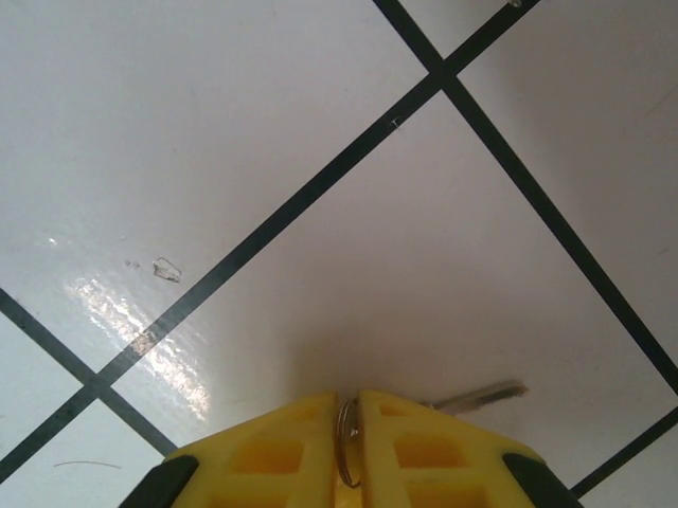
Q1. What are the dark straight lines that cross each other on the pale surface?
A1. They are the grout lines between floor tiles.

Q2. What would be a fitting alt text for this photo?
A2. A robot gripper holds a metal ring above a tiled floor.

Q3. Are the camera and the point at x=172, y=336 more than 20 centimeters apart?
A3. Nope.

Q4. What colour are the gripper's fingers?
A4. Yellow, with black parts

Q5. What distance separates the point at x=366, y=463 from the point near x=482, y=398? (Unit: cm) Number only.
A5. 4.6

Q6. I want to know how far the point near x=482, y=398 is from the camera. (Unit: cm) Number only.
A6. 9.8

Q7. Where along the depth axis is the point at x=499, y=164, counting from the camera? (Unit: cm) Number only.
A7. 8.9

